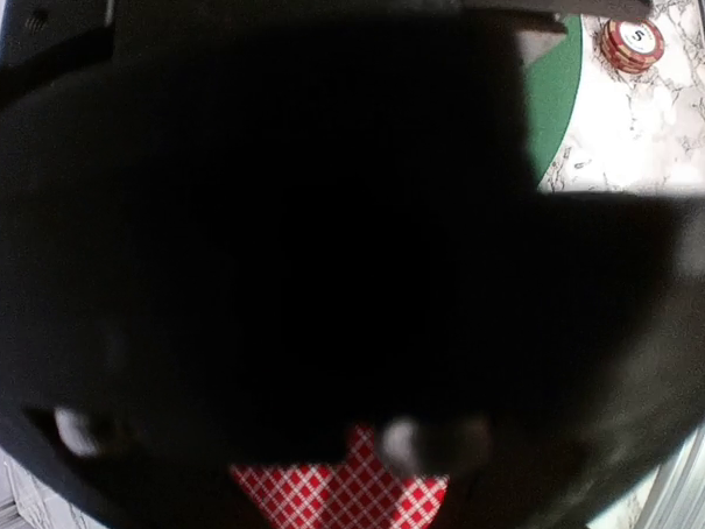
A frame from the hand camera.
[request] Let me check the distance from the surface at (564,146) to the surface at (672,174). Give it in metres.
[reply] 0.076 m
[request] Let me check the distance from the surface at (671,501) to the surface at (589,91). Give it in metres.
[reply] 0.284 m
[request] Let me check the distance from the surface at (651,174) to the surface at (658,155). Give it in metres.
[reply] 0.014 m
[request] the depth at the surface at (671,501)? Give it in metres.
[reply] 0.176 m
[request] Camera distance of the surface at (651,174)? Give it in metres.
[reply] 0.186 m
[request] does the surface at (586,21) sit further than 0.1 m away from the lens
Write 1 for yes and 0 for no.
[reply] 1
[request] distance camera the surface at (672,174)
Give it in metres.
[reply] 0.182 m
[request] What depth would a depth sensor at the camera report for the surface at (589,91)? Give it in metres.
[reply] 0.195 m
